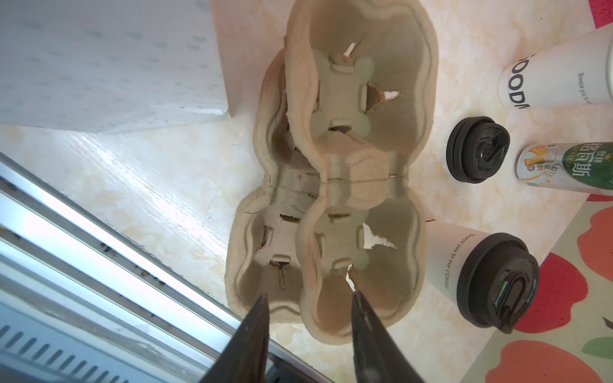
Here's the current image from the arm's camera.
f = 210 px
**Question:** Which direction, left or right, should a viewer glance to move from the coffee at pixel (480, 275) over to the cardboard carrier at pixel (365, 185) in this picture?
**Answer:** left

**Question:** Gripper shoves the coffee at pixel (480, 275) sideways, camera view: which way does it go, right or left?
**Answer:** right

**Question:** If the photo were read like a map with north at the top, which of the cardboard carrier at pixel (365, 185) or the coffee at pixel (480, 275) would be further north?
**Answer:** the cardboard carrier

